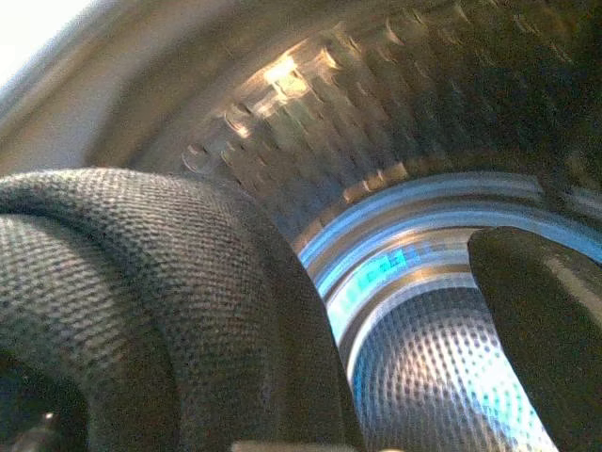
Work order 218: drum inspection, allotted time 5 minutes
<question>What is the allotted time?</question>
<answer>5 minutes</answer>
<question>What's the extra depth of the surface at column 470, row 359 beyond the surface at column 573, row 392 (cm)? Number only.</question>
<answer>43.5</answer>
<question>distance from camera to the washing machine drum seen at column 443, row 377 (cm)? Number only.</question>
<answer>50.8</answer>
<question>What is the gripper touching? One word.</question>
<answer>Fabric</answer>
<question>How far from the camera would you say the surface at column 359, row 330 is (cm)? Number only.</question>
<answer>55.7</answer>
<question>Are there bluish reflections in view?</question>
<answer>Yes, there are.</answer>
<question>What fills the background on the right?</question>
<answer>A shiny metal drum</answer>
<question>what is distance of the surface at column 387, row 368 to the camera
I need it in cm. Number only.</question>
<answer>53.7</answer>
